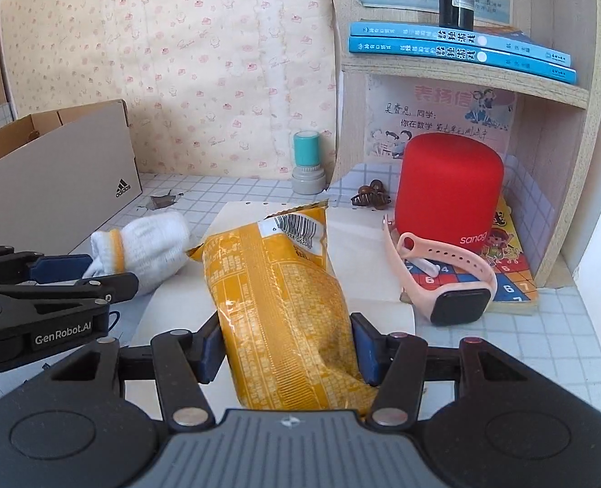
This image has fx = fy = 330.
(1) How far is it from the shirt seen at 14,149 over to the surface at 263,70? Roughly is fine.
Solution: I can't spot any shirt.
(2) Find a yellow snack bag. Give the pixel, then the depth in inches.
Solution: 286,305, 5 in
